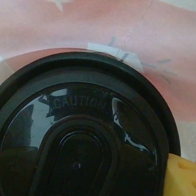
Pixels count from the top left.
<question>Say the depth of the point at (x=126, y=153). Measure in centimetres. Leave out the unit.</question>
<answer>8.8</answer>
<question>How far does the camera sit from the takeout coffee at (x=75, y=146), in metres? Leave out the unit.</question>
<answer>0.085</answer>
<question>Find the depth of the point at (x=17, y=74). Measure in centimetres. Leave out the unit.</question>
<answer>8.9</answer>
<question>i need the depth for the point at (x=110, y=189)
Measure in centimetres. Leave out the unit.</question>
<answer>8.7</answer>
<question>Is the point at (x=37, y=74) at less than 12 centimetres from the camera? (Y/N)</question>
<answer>Y</answer>
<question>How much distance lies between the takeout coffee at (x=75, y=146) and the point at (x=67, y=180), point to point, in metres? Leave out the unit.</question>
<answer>0.013</answer>
